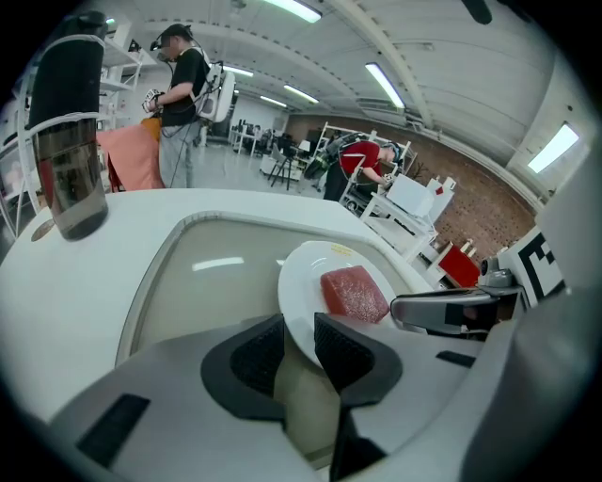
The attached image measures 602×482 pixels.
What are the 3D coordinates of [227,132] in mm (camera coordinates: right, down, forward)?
(-2632, -4004, 4083)

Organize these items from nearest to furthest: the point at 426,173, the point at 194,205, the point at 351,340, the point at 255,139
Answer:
the point at 351,340, the point at 194,205, the point at 426,173, the point at 255,139

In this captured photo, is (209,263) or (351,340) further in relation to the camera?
(209,263)

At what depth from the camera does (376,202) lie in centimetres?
110.7

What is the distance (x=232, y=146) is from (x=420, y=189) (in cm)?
588.2

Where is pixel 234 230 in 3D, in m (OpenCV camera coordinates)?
(-0.087, -0.016, 0.180)

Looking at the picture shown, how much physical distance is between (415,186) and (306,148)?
2187 millimetres

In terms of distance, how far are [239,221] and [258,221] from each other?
28mm

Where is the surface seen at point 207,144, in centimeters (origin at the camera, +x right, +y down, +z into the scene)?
(-330.3, -351.1, 398.2)

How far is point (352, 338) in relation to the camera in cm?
6.4

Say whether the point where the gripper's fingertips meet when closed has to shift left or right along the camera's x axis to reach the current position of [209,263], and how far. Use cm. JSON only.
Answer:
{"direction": "left", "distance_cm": 9.9}

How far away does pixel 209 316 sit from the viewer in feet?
0.306

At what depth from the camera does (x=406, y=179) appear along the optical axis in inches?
38.24

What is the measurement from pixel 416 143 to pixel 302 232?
423.5 cm

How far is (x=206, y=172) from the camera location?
2320 millimetres

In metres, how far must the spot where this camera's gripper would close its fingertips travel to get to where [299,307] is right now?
0.010

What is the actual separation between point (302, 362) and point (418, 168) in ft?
13.416

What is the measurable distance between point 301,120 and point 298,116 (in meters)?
0.240

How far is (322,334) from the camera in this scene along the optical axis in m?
0.082

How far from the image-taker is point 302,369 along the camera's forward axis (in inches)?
3.45

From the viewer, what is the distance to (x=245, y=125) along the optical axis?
383.4cm

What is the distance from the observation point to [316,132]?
4356 millimetres

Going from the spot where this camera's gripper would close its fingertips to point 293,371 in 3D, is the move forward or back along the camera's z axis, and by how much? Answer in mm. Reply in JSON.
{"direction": "back", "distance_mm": 25}

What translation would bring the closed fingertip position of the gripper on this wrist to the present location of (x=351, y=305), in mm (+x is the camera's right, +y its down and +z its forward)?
(39, 4, 9)

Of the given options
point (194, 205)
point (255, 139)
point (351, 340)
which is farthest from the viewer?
point (255, 139)

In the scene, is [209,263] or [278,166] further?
[278,166]

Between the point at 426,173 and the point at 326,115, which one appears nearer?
the point at 426,173
